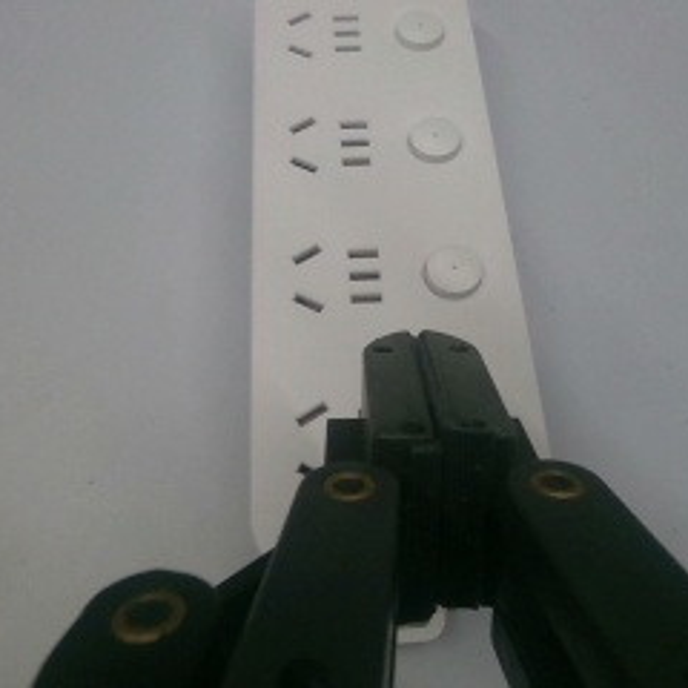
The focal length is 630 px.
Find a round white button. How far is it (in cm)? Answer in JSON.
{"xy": [454, 270], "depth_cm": 15.4}
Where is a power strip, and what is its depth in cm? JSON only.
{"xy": [382, 230], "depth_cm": 15.9}
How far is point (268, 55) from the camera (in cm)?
18.2
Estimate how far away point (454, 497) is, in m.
0.07
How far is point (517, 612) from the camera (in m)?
0.07
